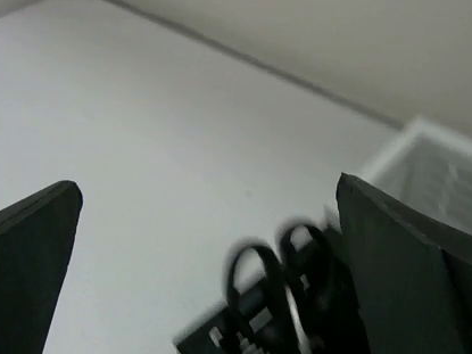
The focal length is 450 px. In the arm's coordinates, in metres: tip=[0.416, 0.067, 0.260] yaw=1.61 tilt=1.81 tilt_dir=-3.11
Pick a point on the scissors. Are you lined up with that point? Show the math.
Scissors: at (298, 303)
Spot straight below the gripper: (223, 344)
Gap right in the picture ~ 0.039 m
Gap up in the picture ~ 0.025 m
Picture right, in the arm's axes = (cos(yaw), sin(yaw)) = (cos(1.61), sin(1.61)) = (-0.039, 0.999)
Picture up, in the arm's axes = (-sin(yaw), cos(yaw)) = (-0.999, -0.039)
Move = gap right * picture right + gap up * picture up = 0.039 * (-0.039, 0.999) + 0.025 * (-0.999, -0.039) = (-0.026, 0.038) m
New position = tip + move = (0.416, 0.067) + (-0.026, 0.038) = (0.390, 0.105) m
Length of the move = sqrt((-0.026)**2 + 0.038**2) = 0.046 m
Lined up (within 0.02 m)? 0.046 >= 0.02, so no
